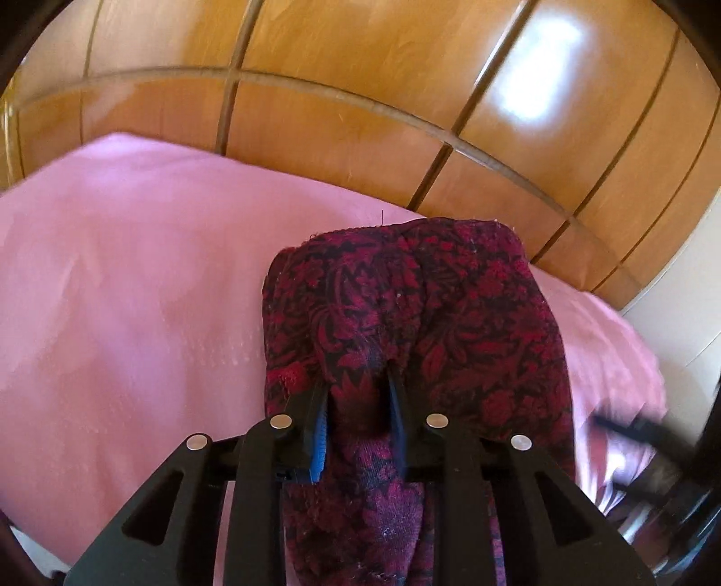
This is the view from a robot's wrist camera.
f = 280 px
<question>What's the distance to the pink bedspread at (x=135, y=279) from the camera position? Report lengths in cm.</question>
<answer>approximately 18.3 cm</answer>
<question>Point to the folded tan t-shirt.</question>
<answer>folded tan t-shirt not found</answer>
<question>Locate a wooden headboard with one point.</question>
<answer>(x=342, y=130)</answer>
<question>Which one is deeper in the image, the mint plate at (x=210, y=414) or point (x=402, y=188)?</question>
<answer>not found</answer>
